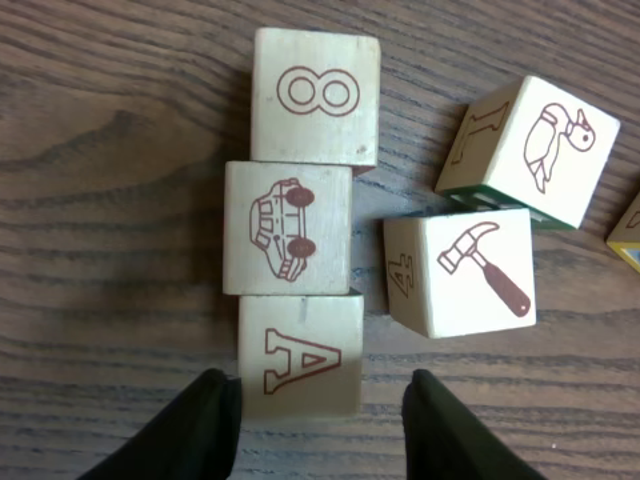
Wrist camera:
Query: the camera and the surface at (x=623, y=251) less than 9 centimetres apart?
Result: no
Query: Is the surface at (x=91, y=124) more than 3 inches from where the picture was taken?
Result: yes
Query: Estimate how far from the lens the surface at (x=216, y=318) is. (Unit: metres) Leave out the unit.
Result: 0.130
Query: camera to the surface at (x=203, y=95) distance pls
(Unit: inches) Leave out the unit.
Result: 5.0
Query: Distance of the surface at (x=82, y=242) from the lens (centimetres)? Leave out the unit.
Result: 12.2
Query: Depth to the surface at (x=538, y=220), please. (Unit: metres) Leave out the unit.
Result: 0.122
